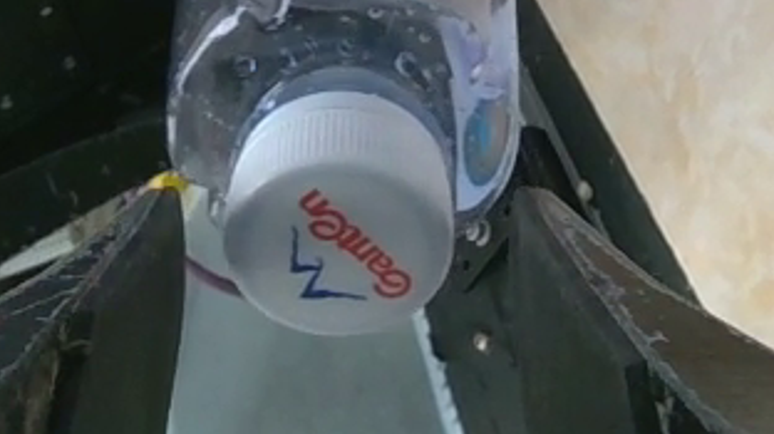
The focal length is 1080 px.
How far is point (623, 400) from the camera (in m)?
0.087
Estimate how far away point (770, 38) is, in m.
0.413
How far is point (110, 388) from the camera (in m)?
0.102
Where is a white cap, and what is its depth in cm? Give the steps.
Position in the image: (336, 199)
Endpoints: (337, 93), (337, 333)
Size in pixels = 333 - 93 = 240 px
Physical size ≈ 3.4 cm
Depth = focal length · physical size / size in pixels = 1080 · 3.4 / 240 = 15.3 cm
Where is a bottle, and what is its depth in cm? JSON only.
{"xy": [343, 120], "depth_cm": 14.6}
